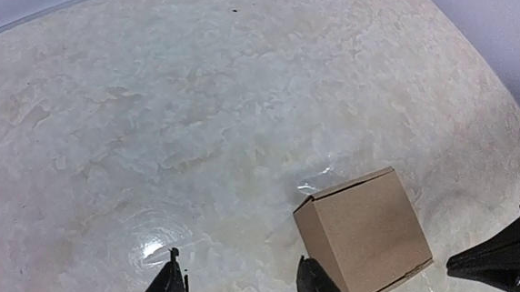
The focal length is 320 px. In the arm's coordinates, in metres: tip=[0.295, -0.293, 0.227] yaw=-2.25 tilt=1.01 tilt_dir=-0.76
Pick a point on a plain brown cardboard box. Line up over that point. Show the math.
Plain brown cardboard box: pixel (359, 227)
Where the gripper would land: (210, 286)
Error right in the image ≈ 0.131 m
Error up in the image ≈ 0.044 m
Image right, in the arm's axes = (cos(yaw), sin(yaw)) = (cos(-2.25), sin(-2.25)) = (-0.628, -0.778)
Image up, in the arm's axes = (-sin(yaw), cos(yaw)) = (0.778, -0.628)
Move = error right * image right + error up * image up = 0.131 * (-0.628, -0.778) + 0.044 * (0.778, -0.628) = (-0.048, -0.130) m
Goal = tip + move = (0.295, -0.293) + (-0.048, -0.130) = (0.247, -0.423) m
Length of the move = sqrt((-0.048)^2 + (-0.130)^2) = 0.139 m
Already lined up (within 0.02 m)? 0.139 >= 0.02, so no
